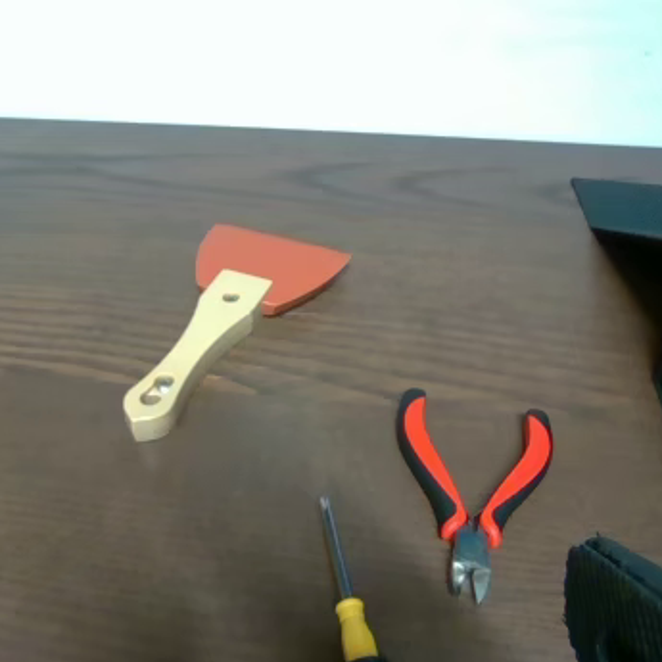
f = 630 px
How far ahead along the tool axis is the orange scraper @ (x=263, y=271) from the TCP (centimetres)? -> About 29.7 centimetres.
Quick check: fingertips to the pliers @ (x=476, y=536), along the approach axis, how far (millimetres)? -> About 123 millimetres.
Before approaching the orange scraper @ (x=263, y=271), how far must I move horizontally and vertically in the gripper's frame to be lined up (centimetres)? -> 0.1 centimetres left / 5.6 centimetres down.
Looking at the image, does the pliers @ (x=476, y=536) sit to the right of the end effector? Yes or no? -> yes
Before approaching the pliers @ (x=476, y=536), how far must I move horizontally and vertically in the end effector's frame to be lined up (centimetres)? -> 8.7 centimetres right / 10.8 centimetres down.
